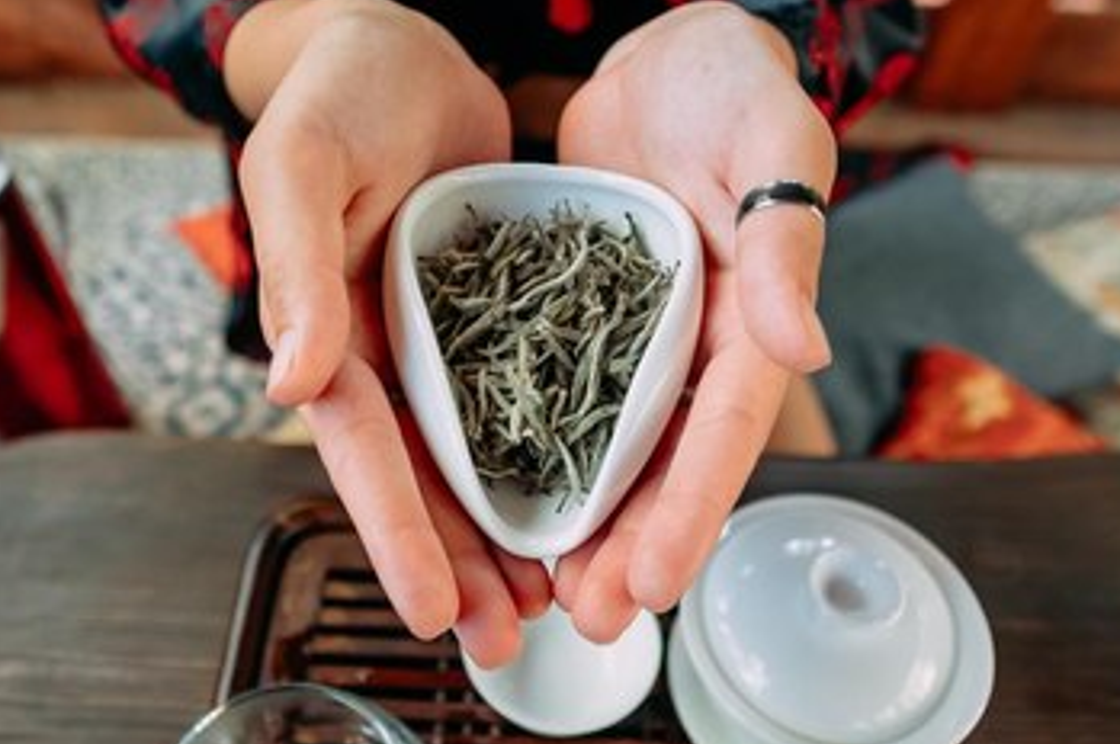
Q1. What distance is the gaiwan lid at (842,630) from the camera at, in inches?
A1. 13.3

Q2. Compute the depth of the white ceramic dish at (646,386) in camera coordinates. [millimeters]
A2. 367

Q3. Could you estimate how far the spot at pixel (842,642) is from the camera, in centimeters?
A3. 33.8

